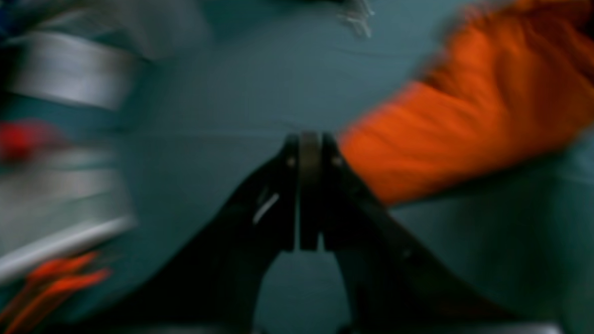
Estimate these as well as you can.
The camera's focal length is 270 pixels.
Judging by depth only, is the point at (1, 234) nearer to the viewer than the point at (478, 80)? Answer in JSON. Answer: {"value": true}
